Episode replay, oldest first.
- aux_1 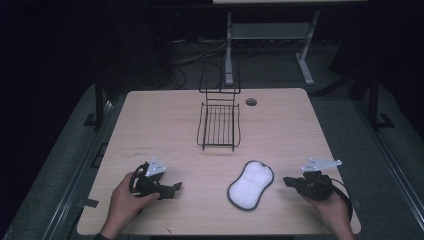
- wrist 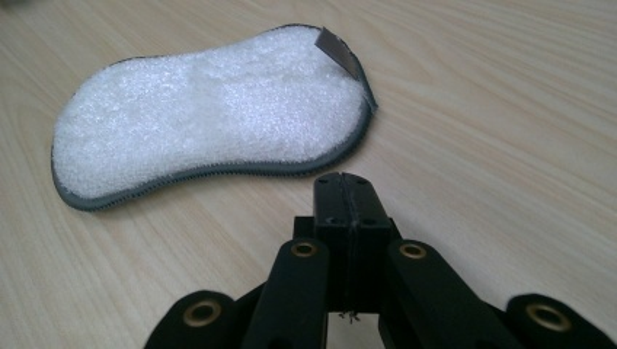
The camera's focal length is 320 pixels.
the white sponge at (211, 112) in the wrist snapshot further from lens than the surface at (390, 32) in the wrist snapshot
no
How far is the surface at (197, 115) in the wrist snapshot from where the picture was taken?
roughly 15.6 cm
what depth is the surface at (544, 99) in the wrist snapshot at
roughly 16.0 cm
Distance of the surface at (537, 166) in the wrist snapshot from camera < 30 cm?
yes
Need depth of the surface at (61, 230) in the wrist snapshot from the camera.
roughly 15.5 cm
